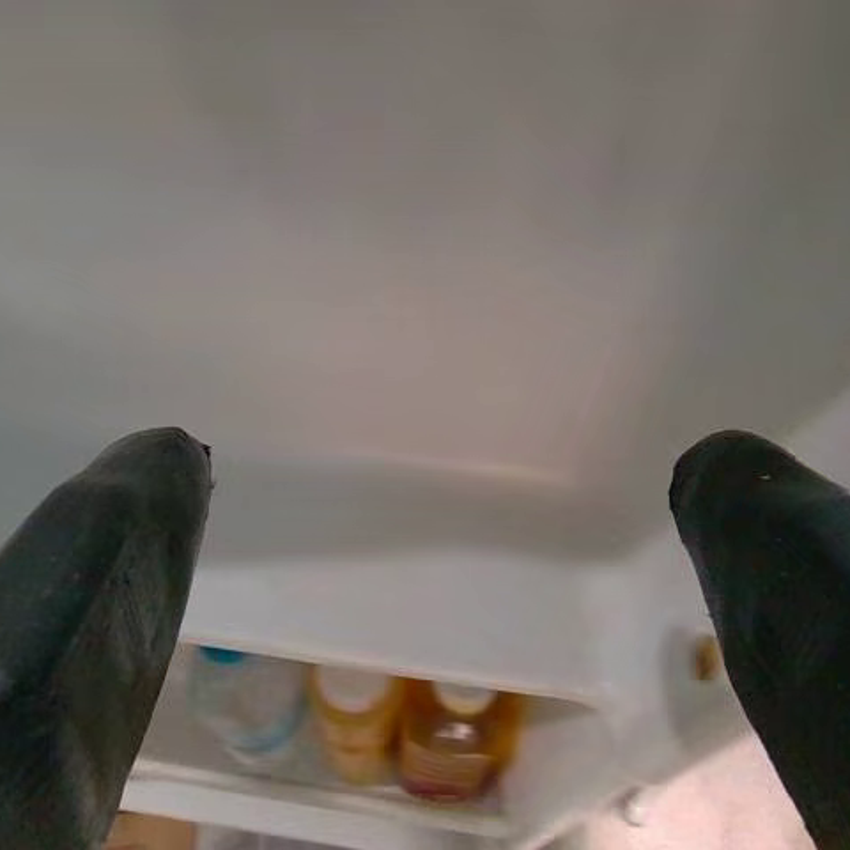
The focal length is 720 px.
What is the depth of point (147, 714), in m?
0.078
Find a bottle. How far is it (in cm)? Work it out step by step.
Location: (358, 703)
Opposite edges: (319, 722), (394, 732)
Size in pixels = √((394 − 319)² + (732 − 722)²) = 76 px
Physical size ≈ 4.2 cm
Distance from the camera = focal length × physical size ÷ size in pixels = 720 × 4.2 ÷ 76 = 39.8 cm
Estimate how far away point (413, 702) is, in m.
0.369
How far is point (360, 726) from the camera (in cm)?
38.3
